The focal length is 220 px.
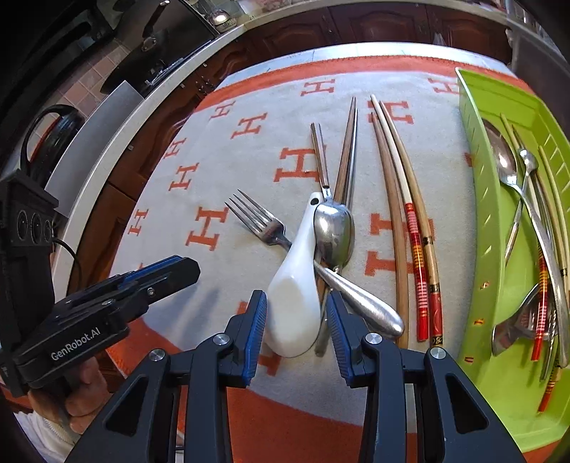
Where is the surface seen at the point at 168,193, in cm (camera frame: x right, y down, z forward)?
(-17.7, -7.1, 26.4)

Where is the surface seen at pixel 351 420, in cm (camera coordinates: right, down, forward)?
(3.5, 10.9, 9.9)

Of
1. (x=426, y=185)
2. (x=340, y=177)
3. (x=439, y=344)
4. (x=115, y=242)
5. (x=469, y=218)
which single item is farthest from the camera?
(x=115, y=242)

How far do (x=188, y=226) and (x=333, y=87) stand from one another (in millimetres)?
249

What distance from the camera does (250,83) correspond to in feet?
1.066

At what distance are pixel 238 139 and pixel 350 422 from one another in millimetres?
305

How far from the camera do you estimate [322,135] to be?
7.73 inches

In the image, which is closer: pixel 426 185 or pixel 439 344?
pixel 439 344

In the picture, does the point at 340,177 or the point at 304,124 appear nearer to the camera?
the point at 340,177

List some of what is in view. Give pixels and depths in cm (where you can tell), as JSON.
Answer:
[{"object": "fork", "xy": [257, 219], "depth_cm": 17.7}, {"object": "white ceramic spoon", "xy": [297, 291], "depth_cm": 12.5}, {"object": "metal spoon", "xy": [335, 233], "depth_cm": 13.6}, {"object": "green tray", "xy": [499, 256]}]

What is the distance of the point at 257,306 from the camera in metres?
0.104

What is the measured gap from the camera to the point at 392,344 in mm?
71

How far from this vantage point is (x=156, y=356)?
6.2 cm

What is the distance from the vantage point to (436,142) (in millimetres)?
148

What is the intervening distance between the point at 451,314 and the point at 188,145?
0.393 meters

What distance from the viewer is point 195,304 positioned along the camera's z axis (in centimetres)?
17.4

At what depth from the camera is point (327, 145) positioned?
188 millimetres

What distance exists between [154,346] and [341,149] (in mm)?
270
